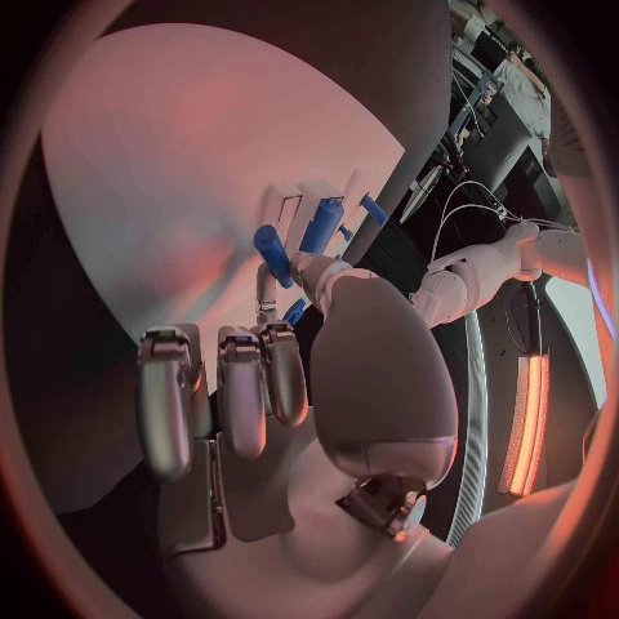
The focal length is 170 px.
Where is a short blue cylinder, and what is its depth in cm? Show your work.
Pixel: (323, 226)
Edges: (312, 222), (335, 232)
Size in pixels = √((335 − 312)² + (232 − 222)²) = 25 px
Physical size ≈ 2.1 cm
Depth = focal length × physical size ÷ size in pixels = 170 × 2.1 ÷ 25 = 14.3 cm
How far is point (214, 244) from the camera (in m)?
0.100
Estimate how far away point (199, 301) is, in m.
0.122
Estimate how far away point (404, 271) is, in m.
1.700
